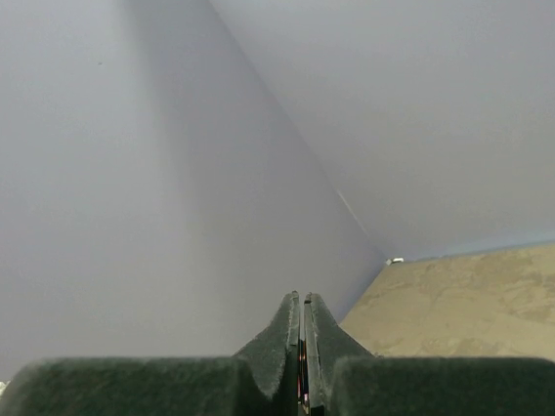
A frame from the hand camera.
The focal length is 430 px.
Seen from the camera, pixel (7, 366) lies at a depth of six hundred twenty-nine millimetres.
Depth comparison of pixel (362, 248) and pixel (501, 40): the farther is pixel (362, 248).
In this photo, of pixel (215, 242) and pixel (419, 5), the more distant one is pixel (215, 242).
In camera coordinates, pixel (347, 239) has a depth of nine hundred ninety-seven millimetres.
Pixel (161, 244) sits seven hundred seventy-nine millimetres from the camera.
